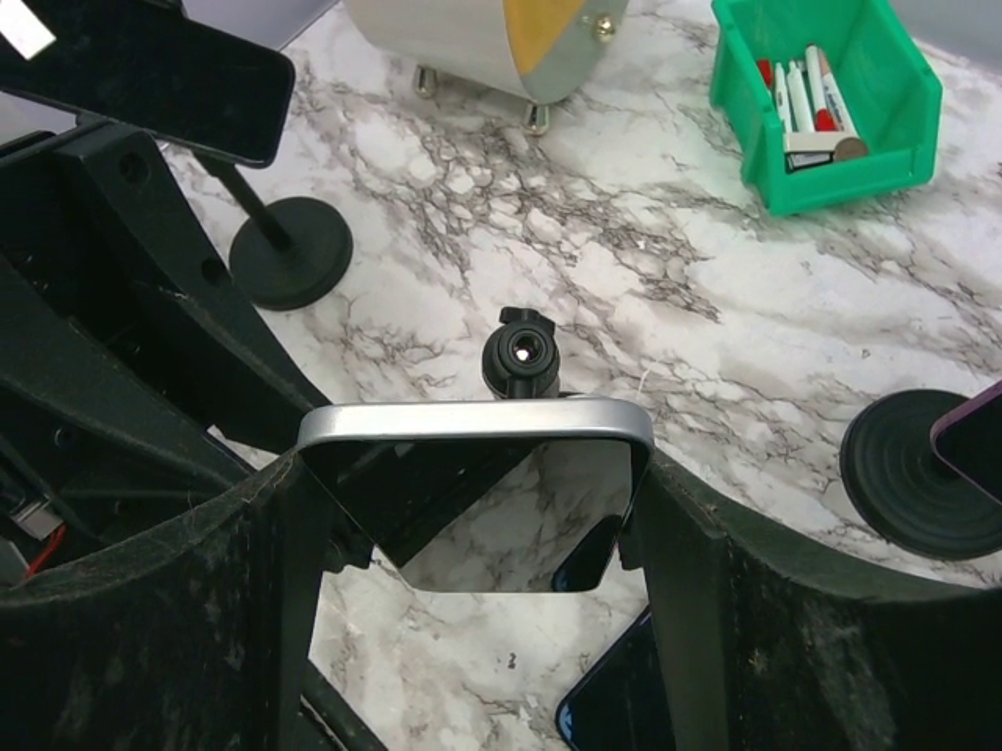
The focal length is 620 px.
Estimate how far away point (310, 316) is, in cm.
52.1
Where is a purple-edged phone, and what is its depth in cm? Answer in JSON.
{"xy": [965, 437], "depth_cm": 24.4}
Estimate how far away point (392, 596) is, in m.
0.424
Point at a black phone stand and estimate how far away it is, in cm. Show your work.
Position in the image: (910, 496)
Endpoints: (890, 396), (943, 559)
Span in pixels = √((943 - 890)² + (559 - 396)²) = 171 px
Real span ≈ 10.6 cm
Depth = focal length × real span / span in pixels = 620 × 10.6 / 171 = 38.4 cm
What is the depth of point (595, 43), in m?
0.532
